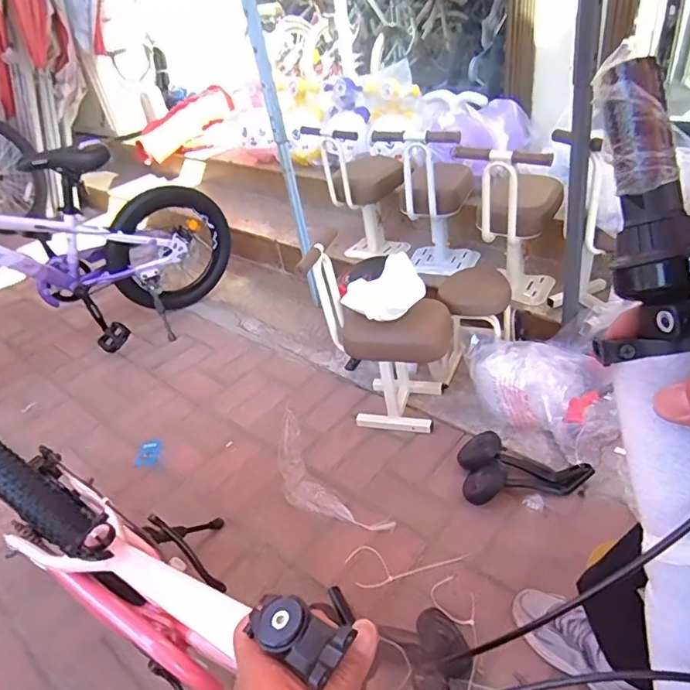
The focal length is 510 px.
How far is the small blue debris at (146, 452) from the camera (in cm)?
138.3
